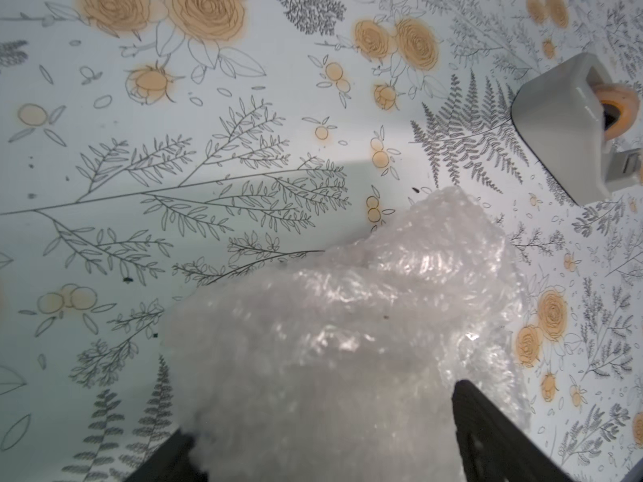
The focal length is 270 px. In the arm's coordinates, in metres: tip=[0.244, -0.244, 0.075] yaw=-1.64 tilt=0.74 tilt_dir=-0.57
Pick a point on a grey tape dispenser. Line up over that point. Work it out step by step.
Grey tape dispenser: pixel (558, 125)
Going straight down, the gripper lands at: (299, 355)
Error right in the picture ~ 0.202 m
Error up in the picture ~ 0.154 m
Picture right, in the arm's axes = (cos(yaw), sin(yaw)) = (cos(-1.64), sin(-1.64)) = (-0.069, -0.998)
Picture up, in the arm's axes = (-sin(yaw), cos(yaw)) = (0.998, -0.069)
Move = error right * picture right + error up * picture up = 0.202 * (-0.069, -0.998) + 0.154 * (0.998, -0.069) = (0.140, -0.212) m
New position = tip + move = (0.244, -0.244) + (0.140, -0.212) = (0.384, -0.456) m
Length of the move = sqrt(0.140**2 + (-0.212)**2) = 0.254 m
Already lined up (within 0.02 m)? 0.254 >= 0.02, so no
